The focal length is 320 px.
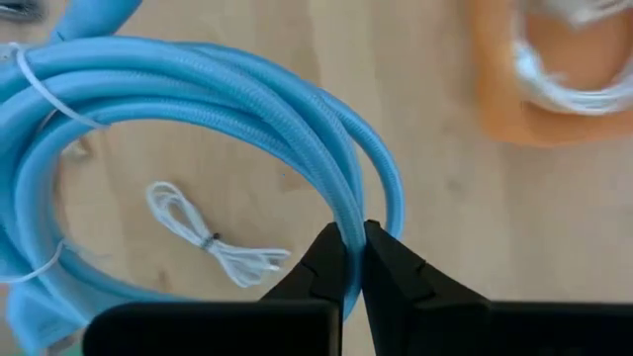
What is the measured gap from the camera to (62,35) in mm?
75

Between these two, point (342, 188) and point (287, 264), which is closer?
point (342, 188)

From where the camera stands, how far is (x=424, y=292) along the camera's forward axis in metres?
0.060

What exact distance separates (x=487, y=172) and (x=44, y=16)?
15.88 inches

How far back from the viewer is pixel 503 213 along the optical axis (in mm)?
279

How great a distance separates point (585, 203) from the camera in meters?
0.277

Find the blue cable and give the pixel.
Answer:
[198,109]

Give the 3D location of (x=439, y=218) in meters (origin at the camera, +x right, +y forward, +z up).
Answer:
(0.107, 0.279, -0.033)

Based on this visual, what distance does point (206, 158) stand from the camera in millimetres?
277

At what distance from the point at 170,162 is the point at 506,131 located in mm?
290

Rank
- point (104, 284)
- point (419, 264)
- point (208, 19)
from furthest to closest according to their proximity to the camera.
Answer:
point (208, 19)
point (104, 284)
point (419, 264)

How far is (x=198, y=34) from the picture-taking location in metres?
0.272

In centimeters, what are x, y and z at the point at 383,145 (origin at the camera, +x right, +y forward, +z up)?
(2.1, 10.3, 1.1)

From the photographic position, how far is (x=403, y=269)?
7.0 cm

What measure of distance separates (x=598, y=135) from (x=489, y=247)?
134mm

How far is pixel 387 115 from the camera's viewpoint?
0.275 m

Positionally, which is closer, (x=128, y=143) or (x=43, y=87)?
(x=43, y=87)

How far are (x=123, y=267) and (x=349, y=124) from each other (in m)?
0.278
